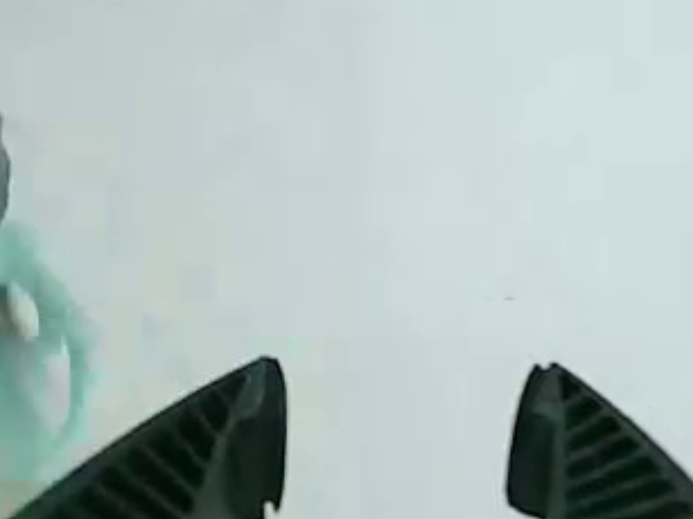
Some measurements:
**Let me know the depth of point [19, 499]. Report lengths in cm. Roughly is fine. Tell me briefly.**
33 cm.

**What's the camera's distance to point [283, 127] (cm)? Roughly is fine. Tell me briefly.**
About 40 cm.

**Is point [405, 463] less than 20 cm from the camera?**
no

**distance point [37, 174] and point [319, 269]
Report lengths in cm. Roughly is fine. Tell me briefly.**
Estimated: 11 cm.

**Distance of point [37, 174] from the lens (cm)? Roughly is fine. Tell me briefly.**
It's 37 cm away.

